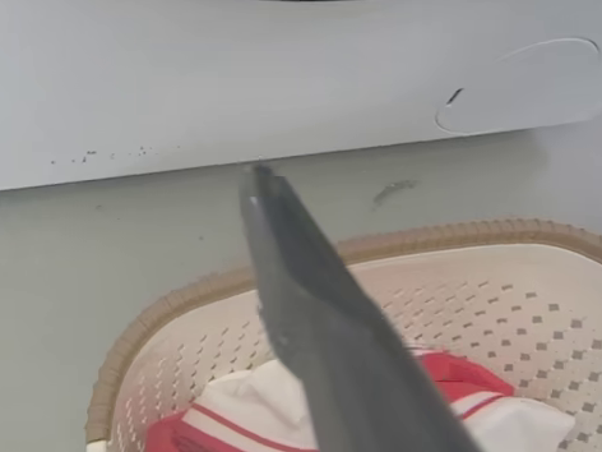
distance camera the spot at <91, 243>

48.0 cm

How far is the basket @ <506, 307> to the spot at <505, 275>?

2.8 cm

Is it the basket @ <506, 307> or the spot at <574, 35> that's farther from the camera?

The spot at <574, 35>

